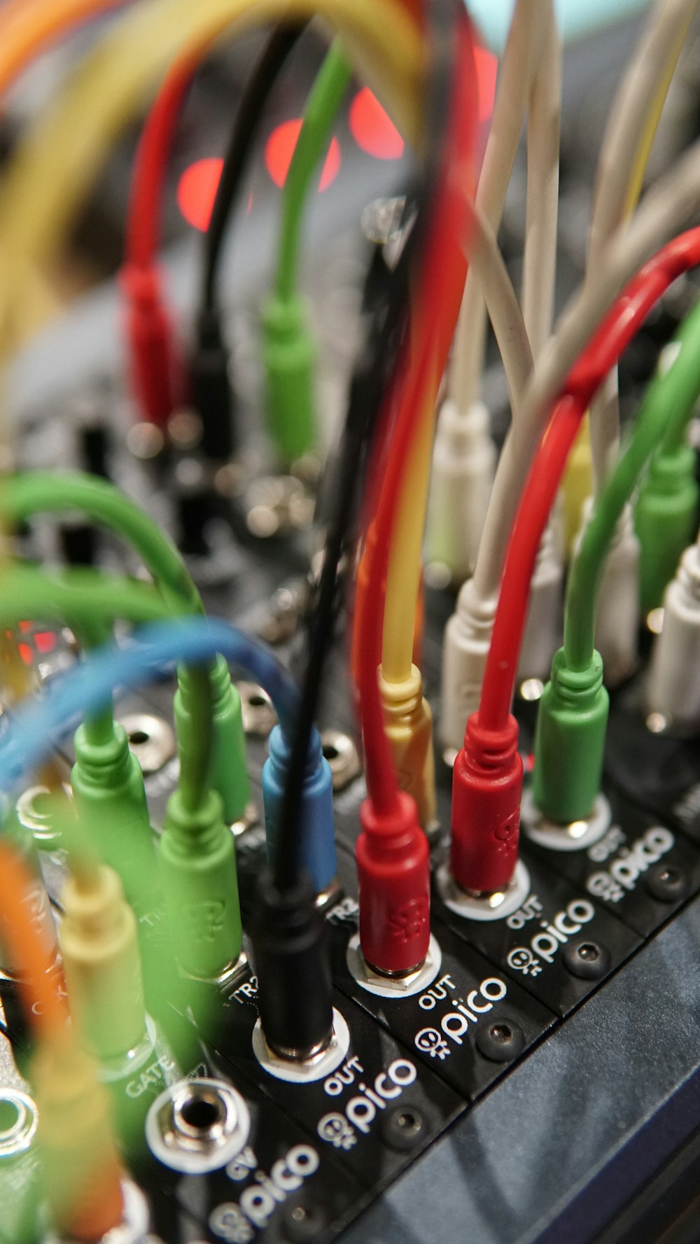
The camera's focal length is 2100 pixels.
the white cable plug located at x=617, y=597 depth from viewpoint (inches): 11
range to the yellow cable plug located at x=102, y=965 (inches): 9
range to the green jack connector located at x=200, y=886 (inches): 10
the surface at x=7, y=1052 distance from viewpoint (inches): 10
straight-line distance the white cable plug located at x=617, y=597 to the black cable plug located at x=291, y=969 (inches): 3
